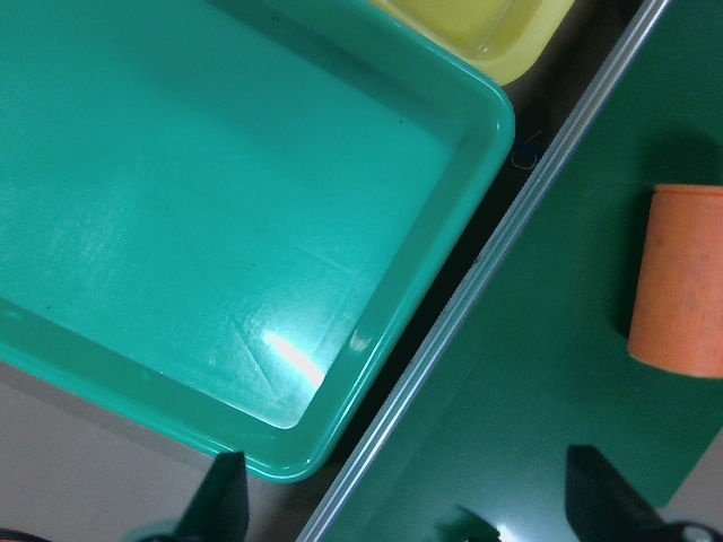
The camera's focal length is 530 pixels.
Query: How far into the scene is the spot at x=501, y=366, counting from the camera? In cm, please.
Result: 25.2 centimeters.
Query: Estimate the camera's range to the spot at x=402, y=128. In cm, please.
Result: 28.8 centimeters.
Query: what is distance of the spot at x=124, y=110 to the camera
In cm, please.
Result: 27.5 centimeters.
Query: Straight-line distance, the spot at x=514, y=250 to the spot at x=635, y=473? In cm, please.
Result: 13.5 centimeters.
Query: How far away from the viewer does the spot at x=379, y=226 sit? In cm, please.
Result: 29.8 centimeters.
